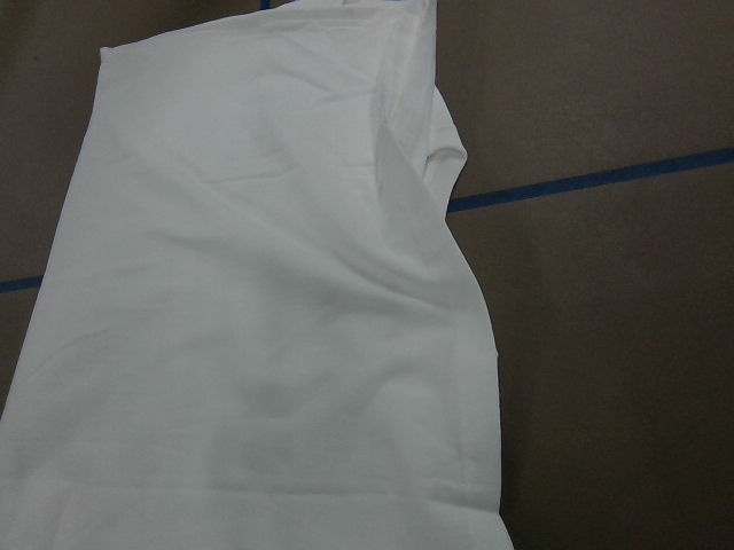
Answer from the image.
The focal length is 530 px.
From the viewpoint of this photo, the point at 471,500 is 275 mm away.
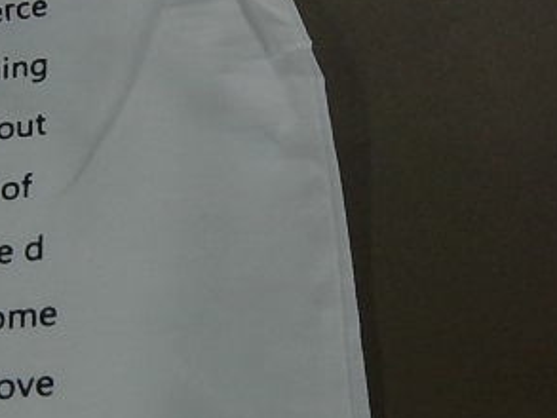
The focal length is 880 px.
From the viewpoint of this photo, the point at 56,52 is 318 mm away.
